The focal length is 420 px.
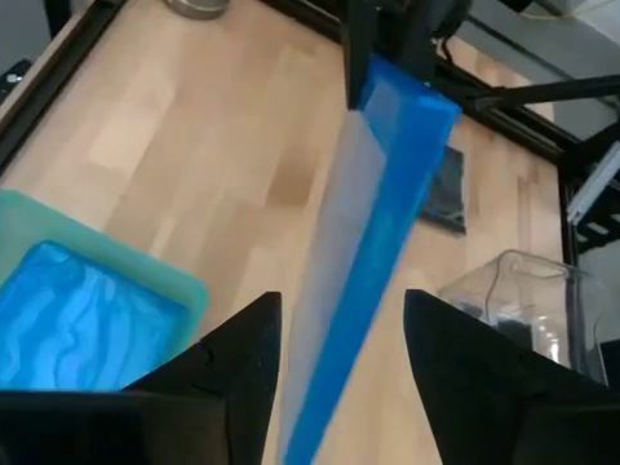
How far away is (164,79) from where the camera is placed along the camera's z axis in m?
0.491

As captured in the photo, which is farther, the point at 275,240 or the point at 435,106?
the point at 275,240

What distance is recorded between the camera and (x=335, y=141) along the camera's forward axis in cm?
56.7

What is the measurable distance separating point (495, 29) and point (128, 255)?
291.9 cm

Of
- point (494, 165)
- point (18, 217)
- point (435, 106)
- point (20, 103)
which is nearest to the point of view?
point (435, 106)

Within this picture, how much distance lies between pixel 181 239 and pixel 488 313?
1.317 feet

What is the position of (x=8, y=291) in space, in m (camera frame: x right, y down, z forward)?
(-0.241, 0.047, 0.320)

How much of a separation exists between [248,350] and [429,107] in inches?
3.09

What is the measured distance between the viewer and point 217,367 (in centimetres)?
6.5

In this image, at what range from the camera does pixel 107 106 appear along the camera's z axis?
0.447m

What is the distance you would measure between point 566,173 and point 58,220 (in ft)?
2.595

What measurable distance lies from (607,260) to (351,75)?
104.65 inches

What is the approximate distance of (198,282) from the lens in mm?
348

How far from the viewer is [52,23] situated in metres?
0.500

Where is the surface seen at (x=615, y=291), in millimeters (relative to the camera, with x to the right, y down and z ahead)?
(1599, 309, 2240)

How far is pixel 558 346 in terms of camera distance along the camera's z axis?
599mm

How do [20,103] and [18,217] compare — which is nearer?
[18,217]

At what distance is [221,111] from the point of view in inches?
20.02

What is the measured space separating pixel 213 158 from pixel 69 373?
26.6 centimetres

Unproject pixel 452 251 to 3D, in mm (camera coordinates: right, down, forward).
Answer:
(195, 26, 581)

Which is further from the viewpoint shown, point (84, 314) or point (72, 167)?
point (72, 167)

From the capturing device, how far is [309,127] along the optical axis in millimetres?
558

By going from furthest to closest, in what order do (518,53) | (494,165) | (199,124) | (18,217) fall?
1. (518,53)
2. (494,165)
3. (199,124)
4. (18,217)
